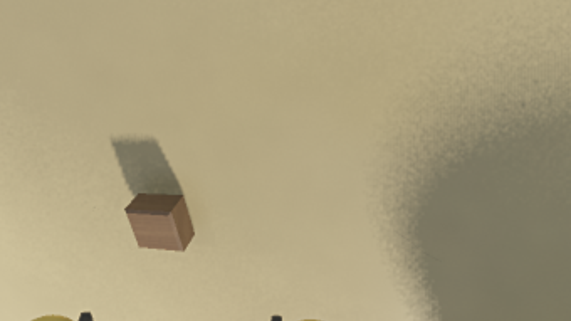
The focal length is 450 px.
the block at (160, 222) camera depth	14.9 cm
distance from camera to point (108, 207)	16.9 cm
larger camera distance point (222, 231) or point (335, 123)	point (222, 231)
real distance point (222, 231) to the block at (160, 222)	2.3 cm
